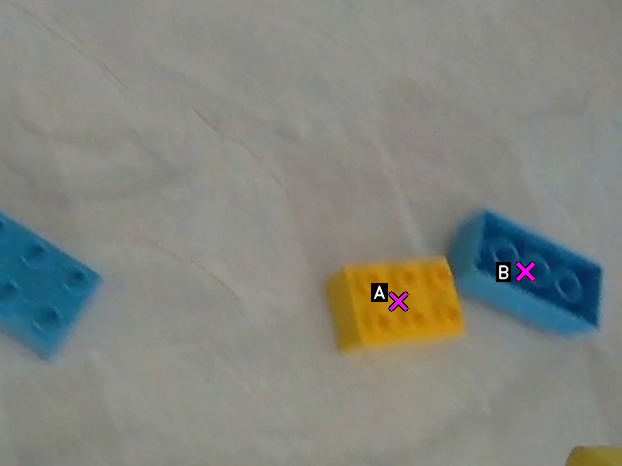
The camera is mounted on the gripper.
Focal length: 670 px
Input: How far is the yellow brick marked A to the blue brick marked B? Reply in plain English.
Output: Straight-line distance, the yellow brick marked A to the blue brick marked B: 6.4 centimeters.
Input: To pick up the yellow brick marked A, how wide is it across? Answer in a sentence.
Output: The yellow brick marked A is approximately 3.3 centimeters in width.
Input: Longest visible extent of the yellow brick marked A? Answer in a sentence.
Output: Physically, the yellow brick marked A is about 5.0 centimeters in length.
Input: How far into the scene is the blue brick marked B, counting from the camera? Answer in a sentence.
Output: The distance from the camera to the blue brick marked B comes out to 28.2 centimeters.
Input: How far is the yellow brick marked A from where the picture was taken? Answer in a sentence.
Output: In this image, the depth of the yellow brick marked A is roughly 26.1 centimeters.
